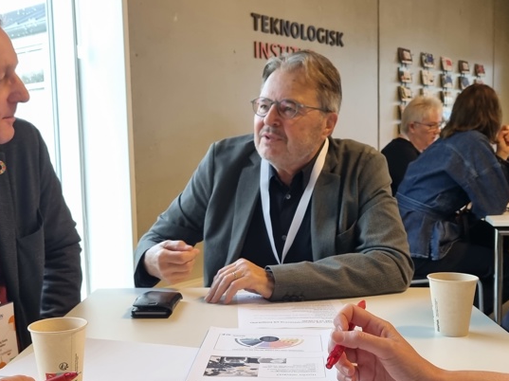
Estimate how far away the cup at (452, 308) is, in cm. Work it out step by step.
Opposite edges: (452, 272), (452, 337)
Actual size ≈ 10.8 cm
Apparent size = 337 − 272 = 65 px
Focal length ≈ 680 px
Distance from the camera = focal length × actual size / apparent size = 680 × 10.8 / 65 = 113.0 cm
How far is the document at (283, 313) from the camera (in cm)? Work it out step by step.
Opposite edges: (237, 312), (337, 312)
Actual size ≈ 19.9 cm
Apparent size = 337 − 237 = 100 px
Distance from the camera = focal length × actual size / apparent size = 680 × 19.9 / 100 = 135.3 cm
